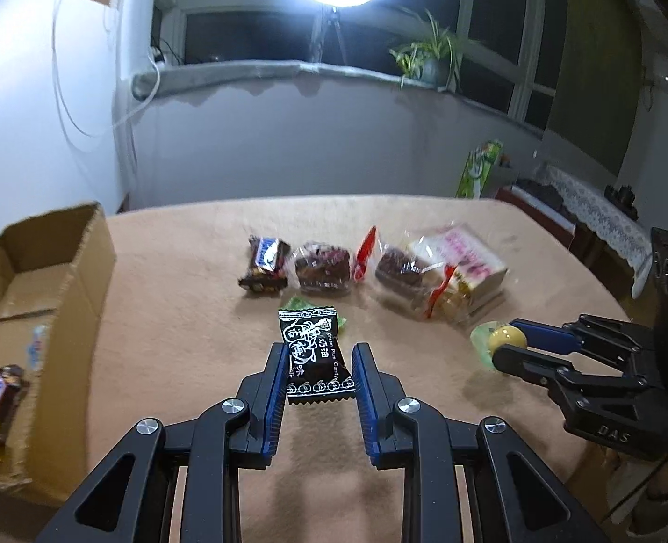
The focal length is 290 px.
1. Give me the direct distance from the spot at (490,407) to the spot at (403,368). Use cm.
Around 7.6 cm
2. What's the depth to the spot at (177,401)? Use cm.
Around 14.8 cm
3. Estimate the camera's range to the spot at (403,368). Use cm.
Around 19.6 cm
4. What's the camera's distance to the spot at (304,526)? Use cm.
Around 10.5 cm
